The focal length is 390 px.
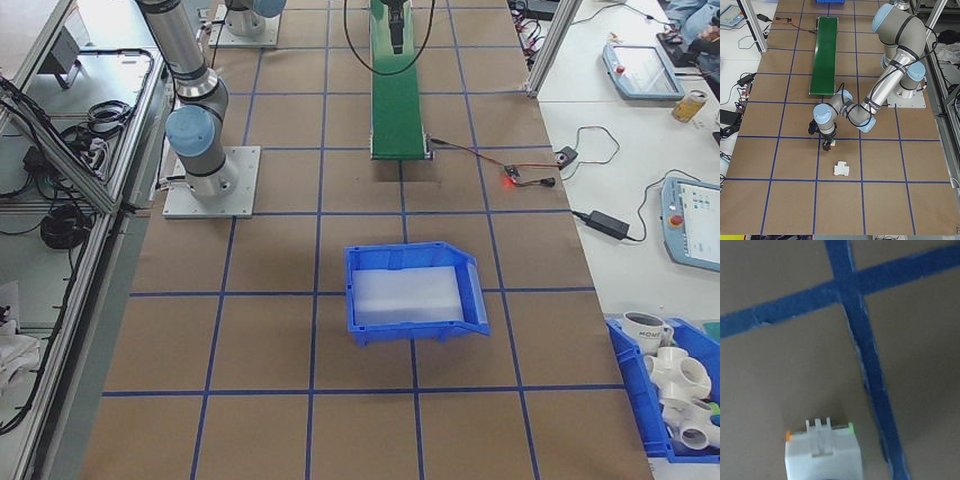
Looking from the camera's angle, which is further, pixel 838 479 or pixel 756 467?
pixel 756 467

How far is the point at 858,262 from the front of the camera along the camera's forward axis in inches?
6.56

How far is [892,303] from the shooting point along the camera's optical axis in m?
0.173

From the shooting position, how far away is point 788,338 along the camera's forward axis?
17.1cm

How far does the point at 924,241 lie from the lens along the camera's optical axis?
0.168m

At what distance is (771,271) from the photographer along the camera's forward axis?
16.3 cm

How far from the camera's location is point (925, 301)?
0.175 m

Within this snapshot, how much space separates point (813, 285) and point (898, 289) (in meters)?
0.037

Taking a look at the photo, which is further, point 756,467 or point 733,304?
point 756,467

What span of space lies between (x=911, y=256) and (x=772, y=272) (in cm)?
5.8

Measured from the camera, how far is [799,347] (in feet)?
0.566

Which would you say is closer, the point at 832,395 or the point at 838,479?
the point at 838,479

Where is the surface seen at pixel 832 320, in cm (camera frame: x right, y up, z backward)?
(-0.4, 1.7, -17.1)

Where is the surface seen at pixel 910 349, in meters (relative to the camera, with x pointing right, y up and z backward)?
(0.031, 0.005, -0.179)

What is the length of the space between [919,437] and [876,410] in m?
0.025

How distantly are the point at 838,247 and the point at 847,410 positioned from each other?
0.240 ft

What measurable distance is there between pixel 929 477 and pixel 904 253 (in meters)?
0.107

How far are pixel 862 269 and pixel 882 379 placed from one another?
0.050 meters

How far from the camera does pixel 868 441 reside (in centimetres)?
18.9

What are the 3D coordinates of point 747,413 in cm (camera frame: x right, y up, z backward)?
(-4.3, -2.5, -17.7)

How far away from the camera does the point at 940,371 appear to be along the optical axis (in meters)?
0.184
